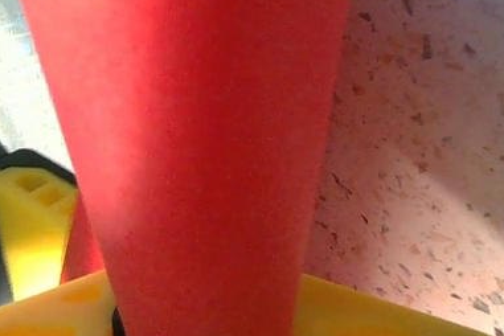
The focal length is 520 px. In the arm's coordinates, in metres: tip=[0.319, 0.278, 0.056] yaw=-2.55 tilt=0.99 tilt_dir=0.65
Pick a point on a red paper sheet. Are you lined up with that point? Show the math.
Red paper sheet: pixel (189, 41)
Going straight down, the gripper lands at: (376, 193)
Offset right in the picture ~ 0.024 m (as if seen from straight overhead; perspective puts the point's pixel left of the landing spot)
Offset up in the picture ~ 0.060 m
Picture right, in the arm's axes = (cos(yaw), sin(yaw)) = (cos(-2.55), sin(-2.55)) = (-0.830, -0.558)
Picture up, in the arm's axes = (-sin(yaw), cos(yaw)) = (0.558, -0.830)
Move = offset right * picture right + offset up * picture up = 0.024 * (-0.830, -0.558) + 0.060 * (0.558, -0.830) = (0.014, -0.063) m
Goal = tip + move = (0.319, 0.278) + (0.014, -0.063) = (0.333, 0.215) m
Length of the move = sqrt(0.014**2 + (-0.063)**2) = 0.065 m
Lined up (within 0.02 m)? 0.065 >= 0.02, so no
